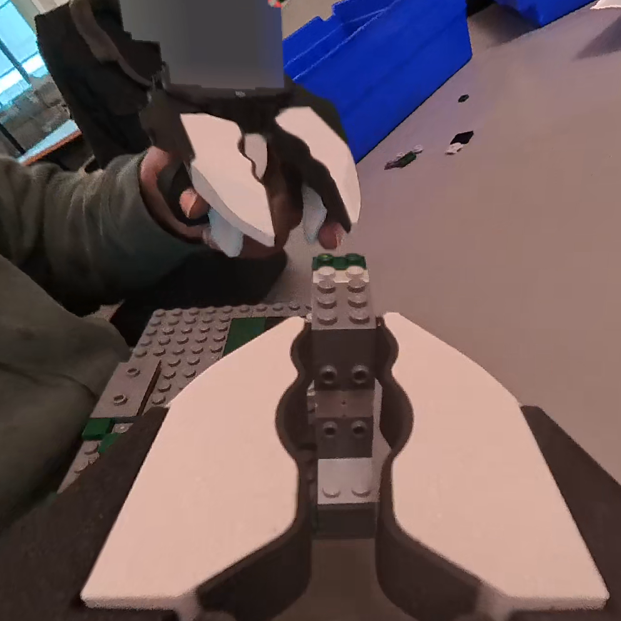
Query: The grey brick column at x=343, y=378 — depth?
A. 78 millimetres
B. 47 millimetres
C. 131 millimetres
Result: C
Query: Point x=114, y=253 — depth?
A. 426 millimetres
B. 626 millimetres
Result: A
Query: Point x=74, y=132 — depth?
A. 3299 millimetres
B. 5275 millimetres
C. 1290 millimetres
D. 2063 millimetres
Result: A
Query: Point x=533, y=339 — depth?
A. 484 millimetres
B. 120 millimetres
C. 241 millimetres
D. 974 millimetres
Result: C
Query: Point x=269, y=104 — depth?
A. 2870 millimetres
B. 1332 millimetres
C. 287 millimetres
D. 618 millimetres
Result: C
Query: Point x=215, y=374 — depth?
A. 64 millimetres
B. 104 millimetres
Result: B
